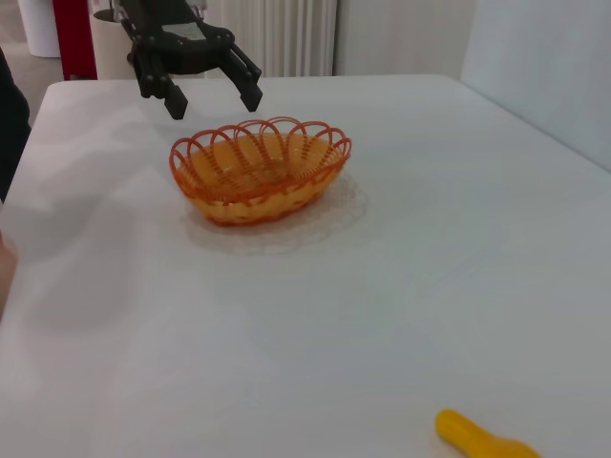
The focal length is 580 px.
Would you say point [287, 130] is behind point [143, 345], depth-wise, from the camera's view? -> yes
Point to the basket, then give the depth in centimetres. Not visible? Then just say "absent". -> [258, 172], 54 centimetres
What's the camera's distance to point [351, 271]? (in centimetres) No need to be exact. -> 41 centimetres
